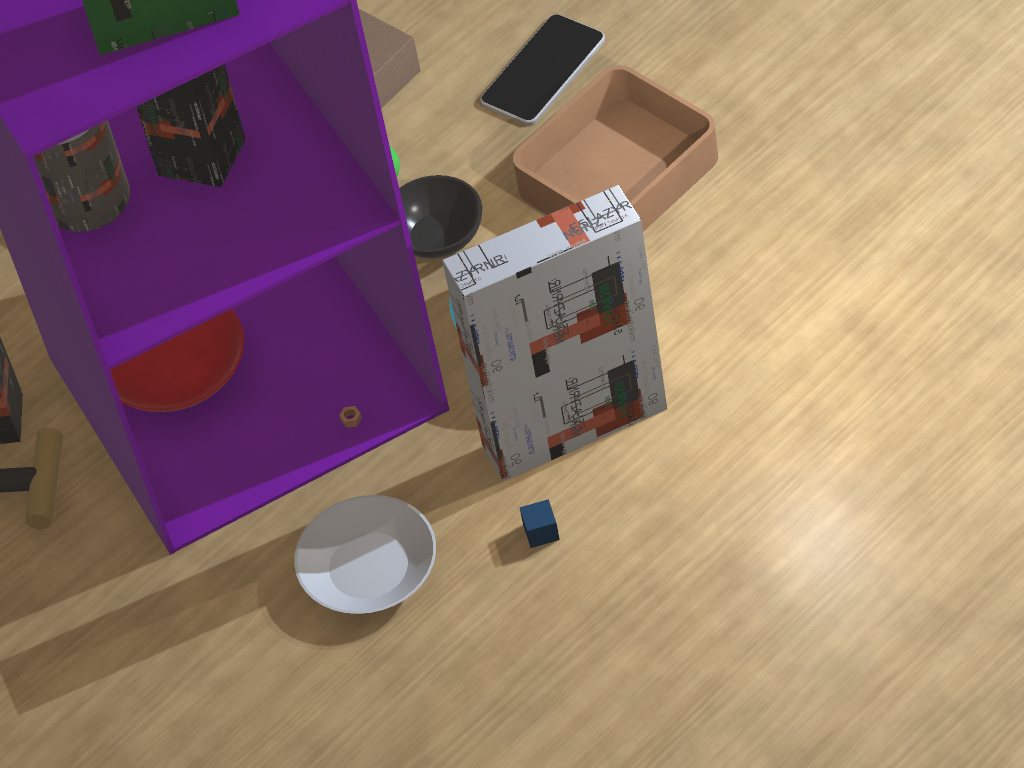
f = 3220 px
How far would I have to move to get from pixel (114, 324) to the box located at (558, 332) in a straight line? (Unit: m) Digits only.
0.43

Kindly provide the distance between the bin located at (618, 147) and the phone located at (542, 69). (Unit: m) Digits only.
0.15

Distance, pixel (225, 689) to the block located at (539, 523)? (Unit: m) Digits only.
0.35

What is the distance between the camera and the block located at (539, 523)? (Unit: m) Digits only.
3.19

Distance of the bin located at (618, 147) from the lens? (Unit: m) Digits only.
3.51

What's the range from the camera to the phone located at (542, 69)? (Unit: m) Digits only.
3.59

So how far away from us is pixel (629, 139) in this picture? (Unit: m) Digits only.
3.52

